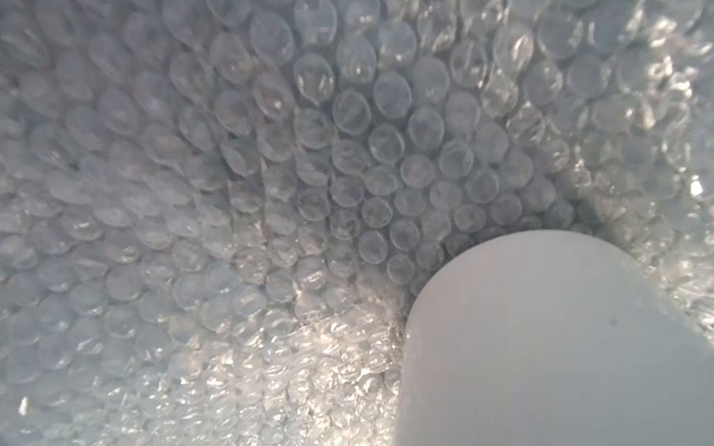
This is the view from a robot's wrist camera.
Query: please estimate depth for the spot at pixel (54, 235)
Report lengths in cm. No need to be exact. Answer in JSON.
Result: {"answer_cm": 12}
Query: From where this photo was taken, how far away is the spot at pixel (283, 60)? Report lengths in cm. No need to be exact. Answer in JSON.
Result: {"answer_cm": 9}
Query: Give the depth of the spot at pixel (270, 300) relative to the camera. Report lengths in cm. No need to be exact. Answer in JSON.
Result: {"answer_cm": 12}
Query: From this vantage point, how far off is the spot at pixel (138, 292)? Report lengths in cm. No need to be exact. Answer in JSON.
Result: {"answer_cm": 13}
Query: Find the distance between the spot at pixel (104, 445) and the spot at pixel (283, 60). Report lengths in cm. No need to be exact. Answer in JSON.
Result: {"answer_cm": 17}
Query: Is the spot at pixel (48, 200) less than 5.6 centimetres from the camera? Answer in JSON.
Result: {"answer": false}
